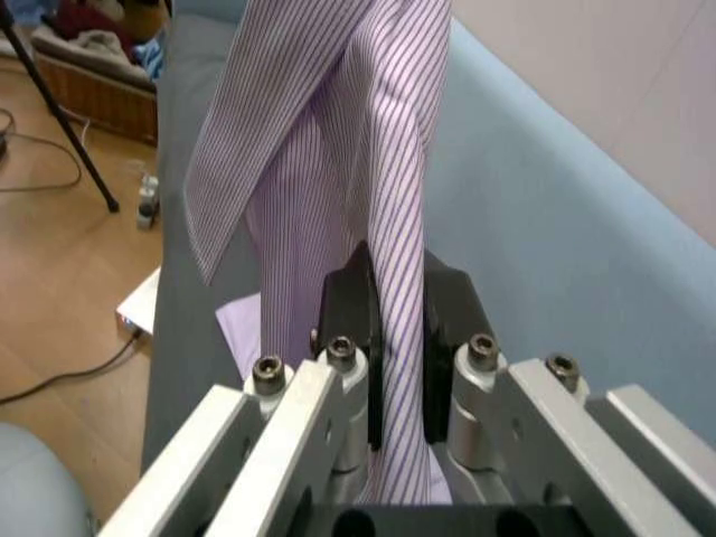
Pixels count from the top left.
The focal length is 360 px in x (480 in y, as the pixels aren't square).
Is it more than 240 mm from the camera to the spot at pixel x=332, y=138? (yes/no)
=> no
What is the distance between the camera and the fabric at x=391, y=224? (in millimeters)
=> roughly 118 mm
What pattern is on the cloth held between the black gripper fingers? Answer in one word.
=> Stripes
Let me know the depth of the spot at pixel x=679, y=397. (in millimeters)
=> roughly 507 mm
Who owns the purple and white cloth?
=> Can't tell from the photo.
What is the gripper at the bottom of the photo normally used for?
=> It is used for grasping and holding objects.
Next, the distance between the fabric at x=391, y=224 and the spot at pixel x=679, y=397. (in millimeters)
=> roughly 610 mm
